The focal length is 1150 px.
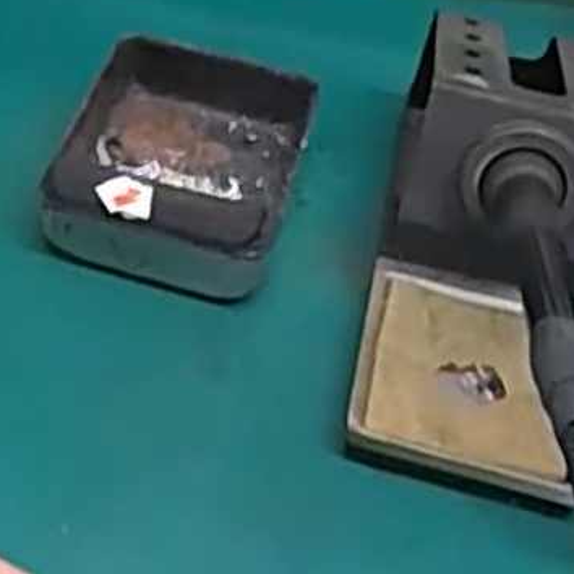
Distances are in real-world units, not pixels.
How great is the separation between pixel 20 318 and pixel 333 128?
0.148 m

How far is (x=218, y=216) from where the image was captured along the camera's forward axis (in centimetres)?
36.2

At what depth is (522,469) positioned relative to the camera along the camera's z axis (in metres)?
0.345

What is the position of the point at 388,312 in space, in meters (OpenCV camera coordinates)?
(0.032, 0.007, 0.373)

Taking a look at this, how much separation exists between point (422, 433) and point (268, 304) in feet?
0.229

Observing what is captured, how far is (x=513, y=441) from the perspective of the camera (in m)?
0.354

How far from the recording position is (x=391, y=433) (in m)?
0.346

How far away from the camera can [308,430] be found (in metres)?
0.360

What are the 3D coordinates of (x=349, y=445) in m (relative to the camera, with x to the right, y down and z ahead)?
(0.018, 0.046, 0.353)

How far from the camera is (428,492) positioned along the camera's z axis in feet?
1.150

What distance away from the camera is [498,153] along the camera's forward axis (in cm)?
35.3

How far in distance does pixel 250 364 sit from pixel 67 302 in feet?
0.210

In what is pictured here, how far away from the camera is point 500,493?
0.347m

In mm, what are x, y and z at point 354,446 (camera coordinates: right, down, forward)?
(19, 47, 352)

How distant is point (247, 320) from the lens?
382mm

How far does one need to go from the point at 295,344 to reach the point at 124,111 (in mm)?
120
